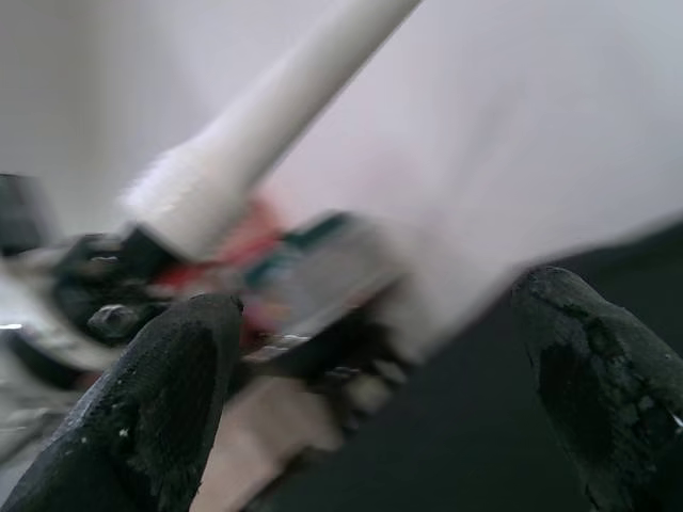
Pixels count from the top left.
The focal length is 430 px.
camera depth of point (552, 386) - 83 mm
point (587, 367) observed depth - 70 mm
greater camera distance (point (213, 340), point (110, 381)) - Point (213, 340)
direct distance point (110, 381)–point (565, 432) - 78 mm
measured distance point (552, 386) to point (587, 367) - 15 mm
